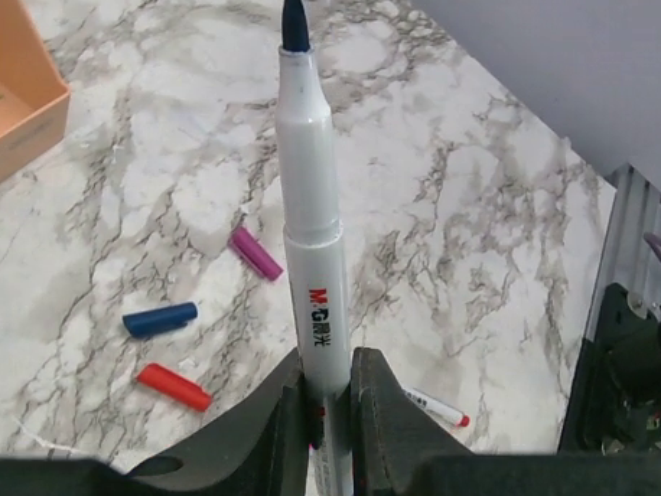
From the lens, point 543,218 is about 0.572 m away.
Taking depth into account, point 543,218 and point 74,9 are 0.448 m apart.
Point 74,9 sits 0.419 m from the camera.
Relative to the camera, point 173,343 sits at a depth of 0.336 m.
